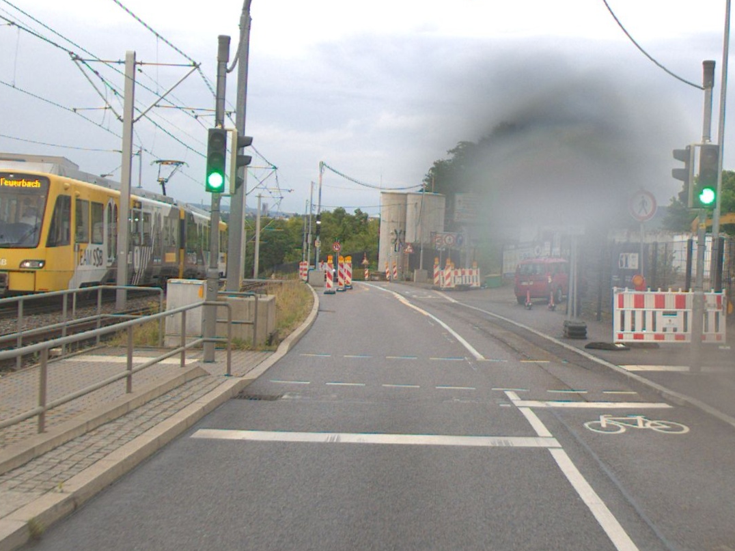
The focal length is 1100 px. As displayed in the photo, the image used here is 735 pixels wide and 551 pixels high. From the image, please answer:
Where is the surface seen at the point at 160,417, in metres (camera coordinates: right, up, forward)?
(-1.82, -1.20, 9.92)

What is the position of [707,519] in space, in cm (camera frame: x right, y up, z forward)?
(209, -143, 668)

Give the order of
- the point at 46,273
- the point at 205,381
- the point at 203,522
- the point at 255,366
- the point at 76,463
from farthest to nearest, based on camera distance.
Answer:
1. the point at 46,273
2. the point at 255,366
3. the point at 205,381
4. the point at 76,463
5. the point at 203,522

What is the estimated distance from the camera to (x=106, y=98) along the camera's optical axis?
3441 cm

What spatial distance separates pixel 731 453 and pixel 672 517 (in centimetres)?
238

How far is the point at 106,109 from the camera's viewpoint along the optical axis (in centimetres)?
3450

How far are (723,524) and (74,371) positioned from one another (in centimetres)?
991

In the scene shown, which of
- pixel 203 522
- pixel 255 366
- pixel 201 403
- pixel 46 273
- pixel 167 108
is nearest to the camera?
pixel 203 522

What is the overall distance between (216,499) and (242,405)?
4.60m

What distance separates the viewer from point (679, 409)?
11.6 meters

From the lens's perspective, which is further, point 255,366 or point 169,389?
point 255,366

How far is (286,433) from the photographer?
9807 millimetres

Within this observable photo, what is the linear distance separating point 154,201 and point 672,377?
30024 mm

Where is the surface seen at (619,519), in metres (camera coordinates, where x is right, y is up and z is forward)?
(1.54, -1.42, 6.67)

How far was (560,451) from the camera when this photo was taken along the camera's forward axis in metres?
9.05

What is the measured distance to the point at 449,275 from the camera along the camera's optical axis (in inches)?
2306

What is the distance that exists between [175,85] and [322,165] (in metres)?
28.6

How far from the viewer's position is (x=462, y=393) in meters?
13.2

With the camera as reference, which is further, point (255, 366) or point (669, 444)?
point (255, 366)

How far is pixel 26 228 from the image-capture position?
29.7 metres

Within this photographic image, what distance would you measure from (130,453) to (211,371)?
19.4 feet

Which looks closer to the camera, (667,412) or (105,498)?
(105,498)

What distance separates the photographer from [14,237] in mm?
29413
